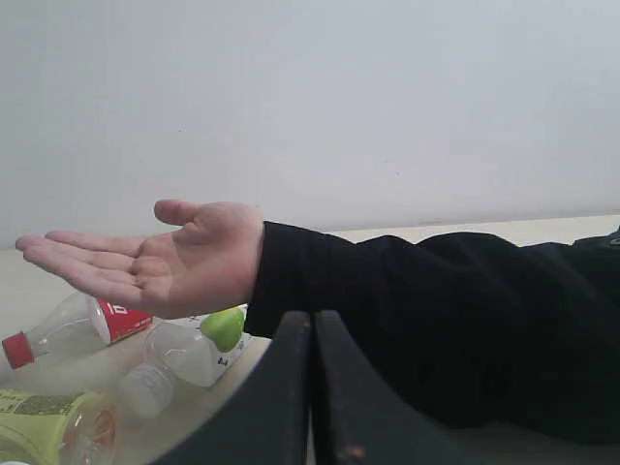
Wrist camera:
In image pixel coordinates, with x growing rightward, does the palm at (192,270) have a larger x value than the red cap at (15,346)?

yes

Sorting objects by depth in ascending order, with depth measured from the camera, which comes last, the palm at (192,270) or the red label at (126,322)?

the red label

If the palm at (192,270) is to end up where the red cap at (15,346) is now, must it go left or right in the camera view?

left

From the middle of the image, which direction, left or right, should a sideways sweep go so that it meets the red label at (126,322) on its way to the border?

left

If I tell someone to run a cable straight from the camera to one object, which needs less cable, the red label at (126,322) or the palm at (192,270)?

the palm

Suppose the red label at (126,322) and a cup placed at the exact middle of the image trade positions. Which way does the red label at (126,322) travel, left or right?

right

